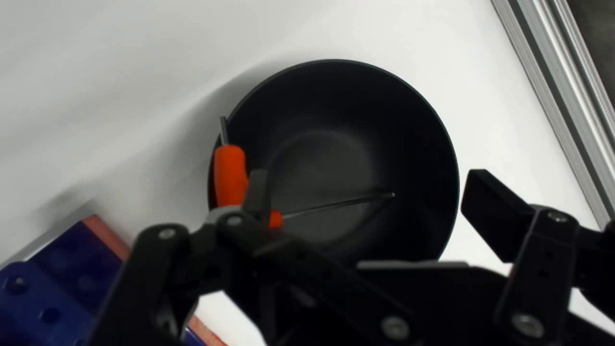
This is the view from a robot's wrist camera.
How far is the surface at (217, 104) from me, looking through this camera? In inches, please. Roughly 11.8 in from the viewpoint.
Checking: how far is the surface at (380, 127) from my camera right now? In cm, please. Roughly 32.8 cm from the viewpoint.
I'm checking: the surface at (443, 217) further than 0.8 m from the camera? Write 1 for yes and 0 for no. 0
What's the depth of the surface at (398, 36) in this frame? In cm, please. Depth: 34.1 cm.
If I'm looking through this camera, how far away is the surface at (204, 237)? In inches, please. It's roughly 4.3 in from the lens.
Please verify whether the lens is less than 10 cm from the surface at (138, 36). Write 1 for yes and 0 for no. 0
